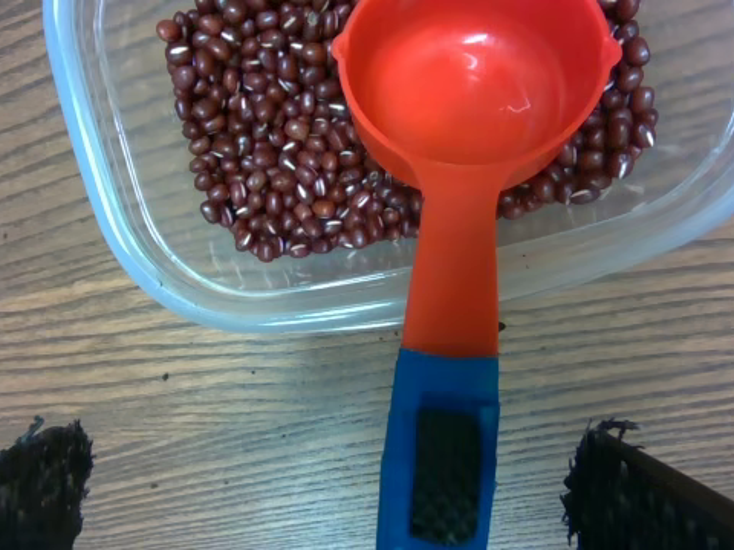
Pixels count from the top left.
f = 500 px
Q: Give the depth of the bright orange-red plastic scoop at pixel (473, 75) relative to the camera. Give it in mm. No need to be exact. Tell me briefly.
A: It's about 138 mm away.
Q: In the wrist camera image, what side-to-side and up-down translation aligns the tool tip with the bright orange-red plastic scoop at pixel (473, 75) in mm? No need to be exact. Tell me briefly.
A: Adjust 38 mm to the right and 64 mm up.
